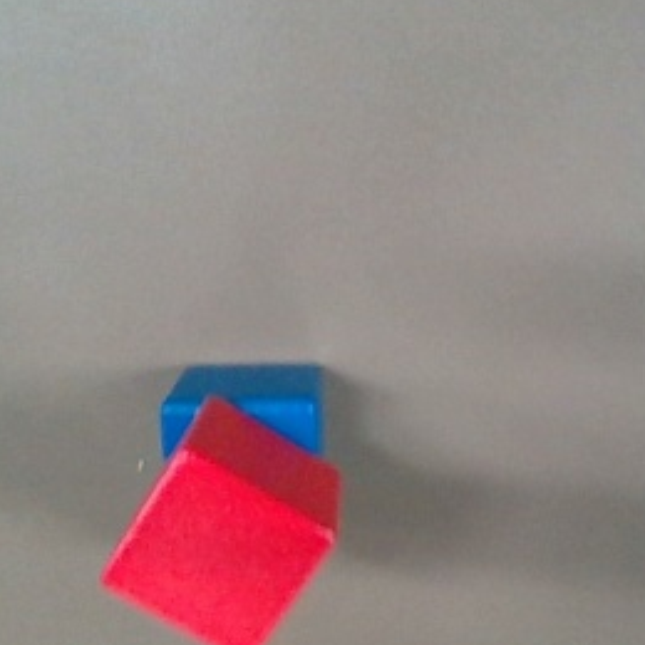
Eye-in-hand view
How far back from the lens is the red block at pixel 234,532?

27.0 cm.

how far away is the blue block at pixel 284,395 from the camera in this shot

31.2 cm.

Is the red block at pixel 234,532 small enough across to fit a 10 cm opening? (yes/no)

Yes.

